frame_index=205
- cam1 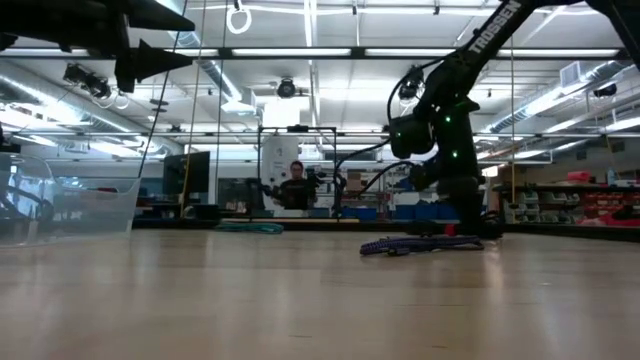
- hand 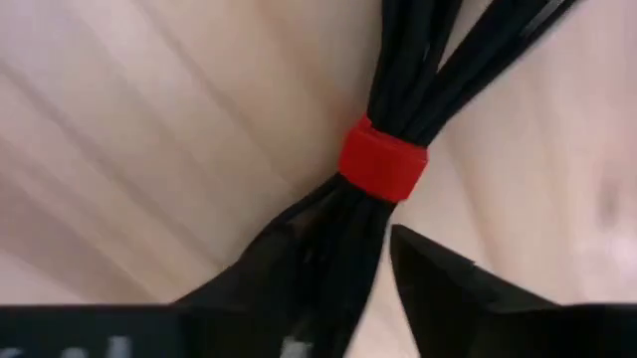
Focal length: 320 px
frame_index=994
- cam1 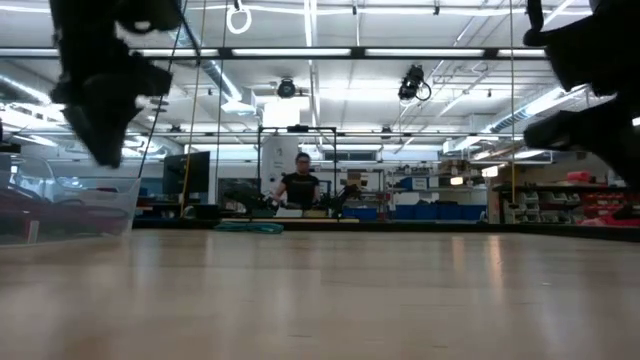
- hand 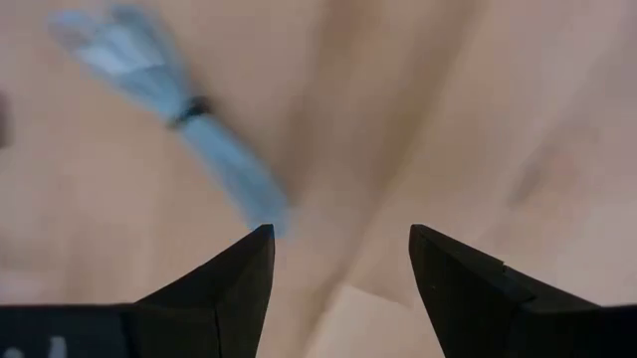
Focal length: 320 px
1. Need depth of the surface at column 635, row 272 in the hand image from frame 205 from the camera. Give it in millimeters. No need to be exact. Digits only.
172
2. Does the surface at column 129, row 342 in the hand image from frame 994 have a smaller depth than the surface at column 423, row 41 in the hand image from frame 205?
yes
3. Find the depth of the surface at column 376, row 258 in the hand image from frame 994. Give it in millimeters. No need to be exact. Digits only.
146
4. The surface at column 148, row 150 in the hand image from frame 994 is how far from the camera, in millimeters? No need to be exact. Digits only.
145
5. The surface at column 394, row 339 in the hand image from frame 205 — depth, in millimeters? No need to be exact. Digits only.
163
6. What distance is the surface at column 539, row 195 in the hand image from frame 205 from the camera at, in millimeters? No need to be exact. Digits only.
137
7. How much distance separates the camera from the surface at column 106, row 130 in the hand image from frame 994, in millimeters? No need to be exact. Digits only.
146
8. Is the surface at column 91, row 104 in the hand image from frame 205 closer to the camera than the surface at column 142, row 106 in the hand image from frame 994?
yes
